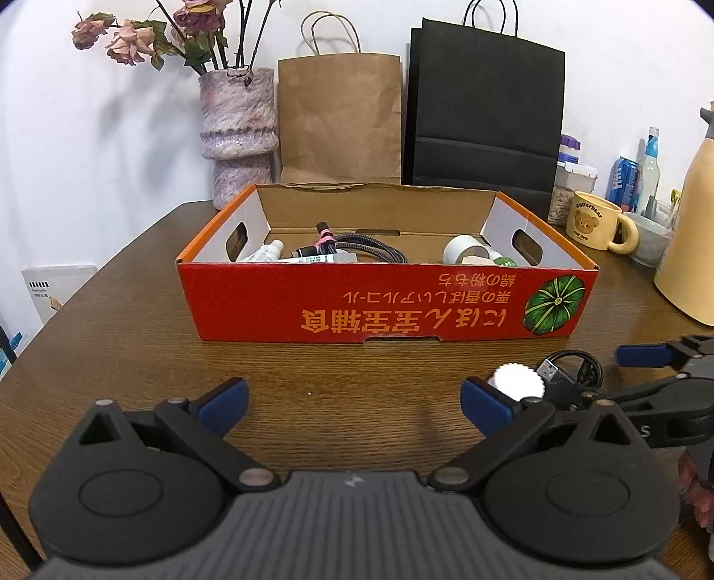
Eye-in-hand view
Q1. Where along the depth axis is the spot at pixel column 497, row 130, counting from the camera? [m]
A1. Approximately 0.442 meters

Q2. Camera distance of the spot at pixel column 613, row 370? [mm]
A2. Approximately 219 millimeters

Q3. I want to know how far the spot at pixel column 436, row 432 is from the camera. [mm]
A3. Approximately 183 millimeters

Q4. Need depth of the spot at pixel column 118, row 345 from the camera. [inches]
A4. Approximately 9.2 inches

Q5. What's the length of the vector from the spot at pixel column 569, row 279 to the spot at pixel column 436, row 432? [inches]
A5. Approximately 6.1 inches

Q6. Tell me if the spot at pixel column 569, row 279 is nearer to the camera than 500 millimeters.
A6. Yep

